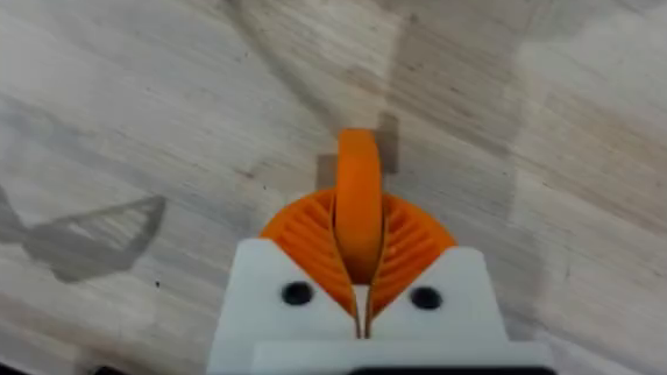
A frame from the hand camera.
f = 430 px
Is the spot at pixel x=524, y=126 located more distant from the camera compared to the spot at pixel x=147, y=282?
Nope.
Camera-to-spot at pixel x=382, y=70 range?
Approx. 0.221 m.
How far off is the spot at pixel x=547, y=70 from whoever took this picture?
Approx. 0.212 m.
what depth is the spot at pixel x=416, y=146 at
Approx. 0.236 m.
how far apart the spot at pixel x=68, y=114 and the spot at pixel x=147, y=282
Approx. 0.118 m.
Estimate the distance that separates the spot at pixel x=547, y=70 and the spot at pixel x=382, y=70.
Approx. 0.085 m.
